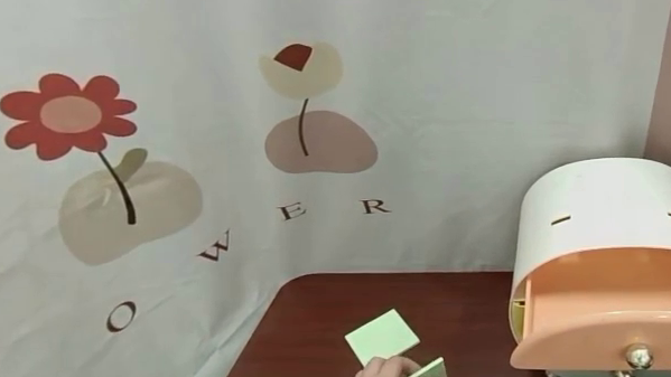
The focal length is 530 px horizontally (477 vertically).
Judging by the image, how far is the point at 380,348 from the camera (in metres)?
0.716

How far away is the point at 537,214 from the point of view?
537 millimetres

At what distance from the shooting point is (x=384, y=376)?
556 mm

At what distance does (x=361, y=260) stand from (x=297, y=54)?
0.375 m

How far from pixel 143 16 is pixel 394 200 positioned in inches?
14.29

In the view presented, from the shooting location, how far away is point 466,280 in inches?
31.69

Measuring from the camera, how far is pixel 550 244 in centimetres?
48.7

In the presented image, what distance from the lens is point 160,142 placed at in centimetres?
65.2

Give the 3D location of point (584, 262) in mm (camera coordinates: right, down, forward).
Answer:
(254, 89, 513)

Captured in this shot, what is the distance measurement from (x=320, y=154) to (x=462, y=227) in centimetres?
22.1

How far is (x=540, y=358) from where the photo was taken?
0.428 m

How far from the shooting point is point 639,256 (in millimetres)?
493

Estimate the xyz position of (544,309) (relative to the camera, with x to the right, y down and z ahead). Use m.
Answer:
(0.196, 0.132, 0.484)

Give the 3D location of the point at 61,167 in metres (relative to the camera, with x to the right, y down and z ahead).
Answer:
(-0.258, -0.025, 0.626)

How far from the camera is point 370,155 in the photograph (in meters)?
0.690
